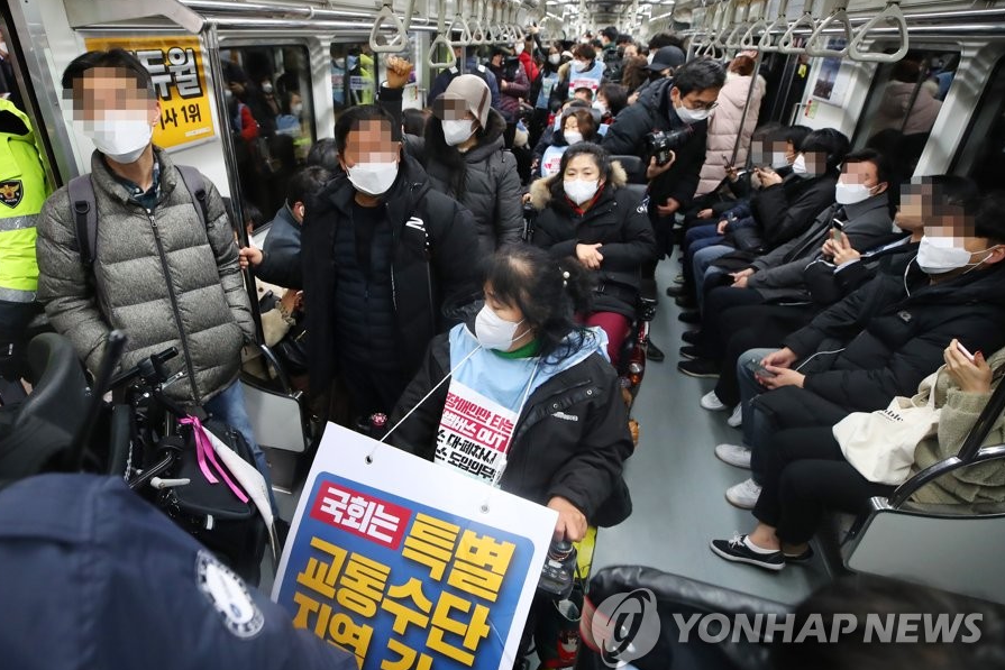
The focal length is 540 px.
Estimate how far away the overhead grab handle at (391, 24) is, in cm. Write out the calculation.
Endpoints: (388, 5), (388, 53)
Actual size ≈ 29.0 cm
Size in the image = 53 − 5 = 48 px
Depth = focal length × actual size / size in the image = 540 × 29.0 / 48 = 326.2 cm
